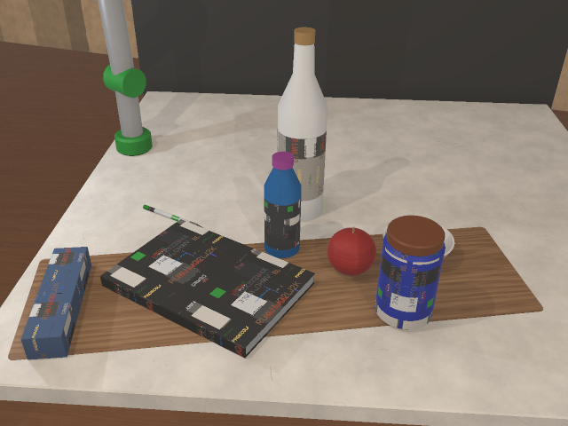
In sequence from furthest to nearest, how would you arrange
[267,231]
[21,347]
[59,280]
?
1. [267,231]
2. [59,280]
3. [21,347]

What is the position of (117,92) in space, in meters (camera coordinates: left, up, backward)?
(0.308, 0.223, -1.097)

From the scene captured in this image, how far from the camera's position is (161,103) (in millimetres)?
1370

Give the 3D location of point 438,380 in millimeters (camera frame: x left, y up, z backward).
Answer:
(-182, -196, -695)

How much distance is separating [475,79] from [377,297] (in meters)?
0.79

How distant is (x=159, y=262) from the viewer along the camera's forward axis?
2.775 feet

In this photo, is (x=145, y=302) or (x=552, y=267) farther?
(x=552, y=267)

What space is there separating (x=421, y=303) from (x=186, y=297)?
30.3 centimetres

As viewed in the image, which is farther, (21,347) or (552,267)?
(552,267)

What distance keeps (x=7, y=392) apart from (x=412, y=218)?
525mm

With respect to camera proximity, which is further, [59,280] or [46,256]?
[46,256]

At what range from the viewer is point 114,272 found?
82.5cm

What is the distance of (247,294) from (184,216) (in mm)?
242

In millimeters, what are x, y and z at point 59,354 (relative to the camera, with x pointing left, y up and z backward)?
(270, -171, -714)

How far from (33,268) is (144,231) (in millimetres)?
172

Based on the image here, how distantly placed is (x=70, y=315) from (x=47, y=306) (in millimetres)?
31

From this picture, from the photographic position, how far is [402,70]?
1.36 m

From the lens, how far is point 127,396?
0.68m

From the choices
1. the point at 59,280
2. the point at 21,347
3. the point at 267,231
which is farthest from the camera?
the point at 267,231

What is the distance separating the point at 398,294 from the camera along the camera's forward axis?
728mm

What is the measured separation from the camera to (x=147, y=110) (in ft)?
4.38

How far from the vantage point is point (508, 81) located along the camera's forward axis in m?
1.36

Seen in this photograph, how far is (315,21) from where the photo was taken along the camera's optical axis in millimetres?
1314
